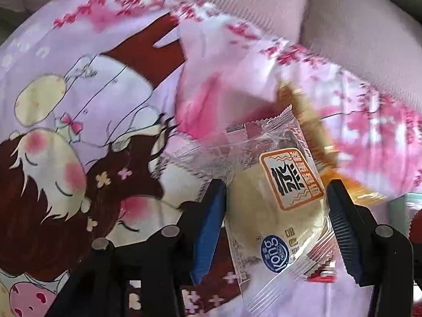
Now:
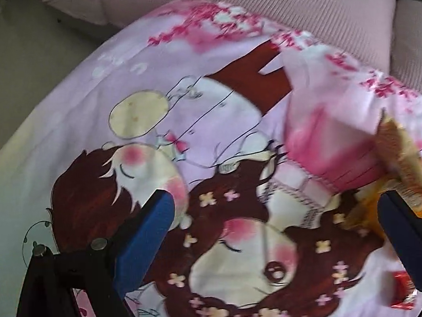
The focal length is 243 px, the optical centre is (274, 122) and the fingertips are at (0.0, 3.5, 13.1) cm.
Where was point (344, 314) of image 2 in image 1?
[257, 291]
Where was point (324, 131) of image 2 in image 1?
[217, 101]
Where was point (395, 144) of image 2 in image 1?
[292, 110]
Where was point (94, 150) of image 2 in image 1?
[3, 141]
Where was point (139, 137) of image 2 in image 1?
[39, 123]
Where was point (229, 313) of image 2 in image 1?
[140, 297]
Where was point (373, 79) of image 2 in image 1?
[275, 47]
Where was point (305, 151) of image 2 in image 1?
[197, 122]
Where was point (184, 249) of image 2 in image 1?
[88, 234]
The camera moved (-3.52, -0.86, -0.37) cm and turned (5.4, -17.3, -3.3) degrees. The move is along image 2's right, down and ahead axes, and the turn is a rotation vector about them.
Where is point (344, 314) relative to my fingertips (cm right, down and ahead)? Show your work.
Match in image 1: (257, 291)
Lens distortion: too large to triangulate
Depth: about 15.7 cm
Right of the camera: about 6.1 cm
Down from the camera: about 16.7 cm
Offset = (right, down, depth) - fingertips = (6.1, 16.7, 15.7) - (0.0, 3.5, 13.1) = (6.1, 13.2, 2.6) cm
Between the fingers? no
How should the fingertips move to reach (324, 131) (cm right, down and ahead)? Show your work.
Match in image 1: (217, 101)
Lens distortion: small
With the camera's turn undone = (217, 101) rotated by (-5.4, 17.3, 3.3) degrees = (292, 123)
Disparity in x = 292 - 324 = -32 px
Pixels from centre = 292 - 274 = 18 px
Depth = (focal length * move right - pixels from centre * move ahead) / disparity = (243 * (-3.52) - 18 * (-0.37)) / (-32) = (-855.36 - (-6.66)) / (-32) = -848.7 / (-32) = 26.5 cm
Right of the camera = (x - centre x) * depth / focal length = (324 - 274) * 26.5 / 243 = 5.5 cm
Down from the camera = (y - centre y) * depth / focal length = (131 - 122) * 26.5 / 243 = 1.0 cm
Offset = (right, down, depth) - fingertips = (5.5, 1.0, 26.5) - (0.0, 3.5, 13.1) = (5.5, -2.5, 13.4) cm
Between the fingers? no
